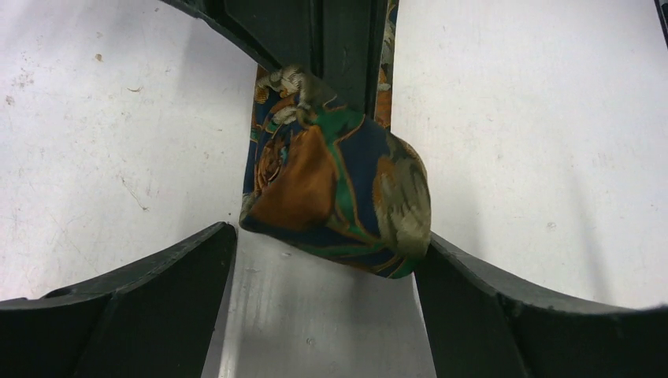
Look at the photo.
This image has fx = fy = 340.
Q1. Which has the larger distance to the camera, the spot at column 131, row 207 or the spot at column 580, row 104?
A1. spot at column 580, row 104

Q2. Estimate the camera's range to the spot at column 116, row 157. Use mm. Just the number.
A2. 162

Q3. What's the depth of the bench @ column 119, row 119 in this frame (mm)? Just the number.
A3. 169

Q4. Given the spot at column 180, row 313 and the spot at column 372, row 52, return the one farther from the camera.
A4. spot at column 372, row 52

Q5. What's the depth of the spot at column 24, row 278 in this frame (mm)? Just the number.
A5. 141

